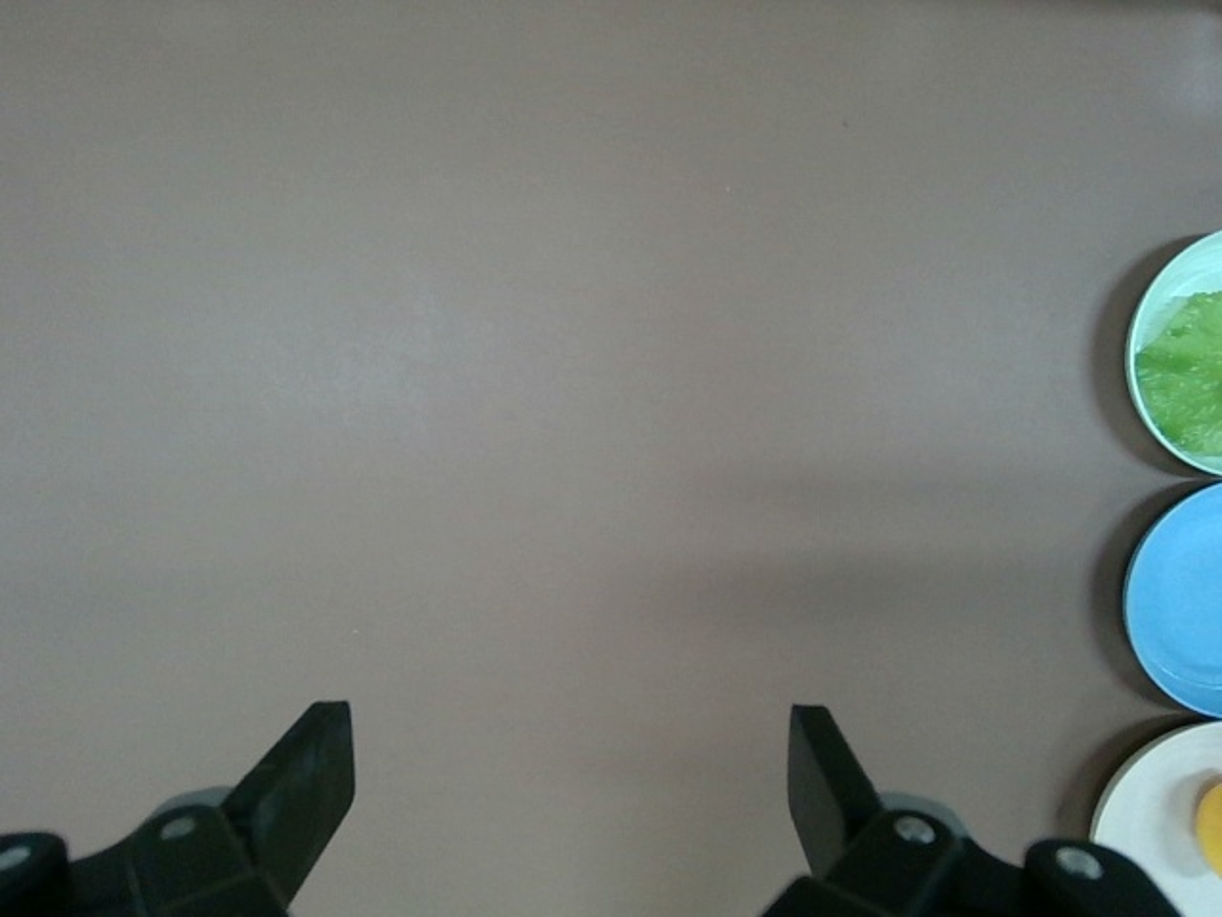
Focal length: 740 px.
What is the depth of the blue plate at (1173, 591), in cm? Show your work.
Physical span: about 15.5 cm
Edges: (1173, 509), (1173, 698)
Apparent span = 698 - 509 = 189 px
Distance = focal length * physical span / apparent span = 740 * 15.5 / 189 = 60.7 cm
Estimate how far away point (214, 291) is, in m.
0.59
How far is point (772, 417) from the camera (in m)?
0.60
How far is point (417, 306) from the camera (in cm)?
59.6
